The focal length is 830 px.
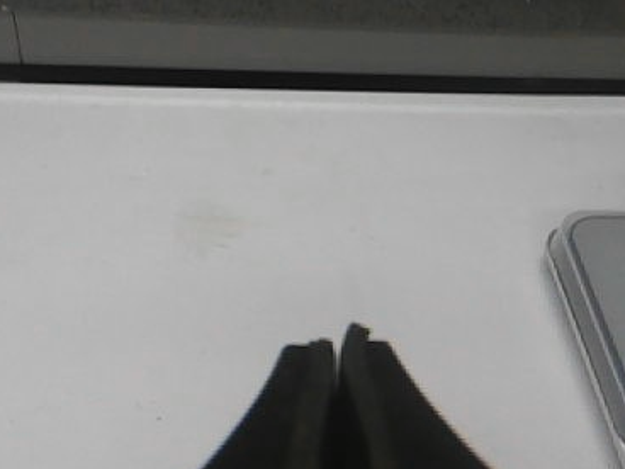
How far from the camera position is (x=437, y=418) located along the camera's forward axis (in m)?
0.096

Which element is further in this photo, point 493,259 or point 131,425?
point 493,259

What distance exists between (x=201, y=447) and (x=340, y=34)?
11.73 inches

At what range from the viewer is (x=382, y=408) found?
0.323 feet

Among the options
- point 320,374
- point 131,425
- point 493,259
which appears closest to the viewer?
point 320,374

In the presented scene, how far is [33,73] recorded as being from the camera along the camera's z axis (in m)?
0.568

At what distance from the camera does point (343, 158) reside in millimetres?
538

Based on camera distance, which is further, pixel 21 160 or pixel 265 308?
pixel 21 160

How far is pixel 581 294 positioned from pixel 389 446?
36.8cm

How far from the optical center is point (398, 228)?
1.636 ft

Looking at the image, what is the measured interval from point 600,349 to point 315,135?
233 millimetres

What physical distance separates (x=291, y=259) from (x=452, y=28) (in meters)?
0.200

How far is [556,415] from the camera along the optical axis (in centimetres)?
41.9

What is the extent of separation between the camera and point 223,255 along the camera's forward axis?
18.58 inches

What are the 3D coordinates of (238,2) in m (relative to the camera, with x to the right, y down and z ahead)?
(-0.047, -0.147, 0.523)

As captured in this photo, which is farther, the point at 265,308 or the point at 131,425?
the point at 265,308

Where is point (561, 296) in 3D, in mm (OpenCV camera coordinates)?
(142, 35, 473)

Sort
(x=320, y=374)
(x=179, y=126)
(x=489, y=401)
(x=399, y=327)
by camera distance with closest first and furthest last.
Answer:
(x=320, y=374) < (x=489, y=401) < (x=399, y=327) < (x=179, y=126)

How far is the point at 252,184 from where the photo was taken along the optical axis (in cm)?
51.3

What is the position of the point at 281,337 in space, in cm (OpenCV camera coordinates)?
(-1.6, 5.4, 43.8)

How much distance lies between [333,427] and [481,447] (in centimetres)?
31.4

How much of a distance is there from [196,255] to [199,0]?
16.7cm

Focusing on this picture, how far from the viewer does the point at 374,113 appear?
57.1cm
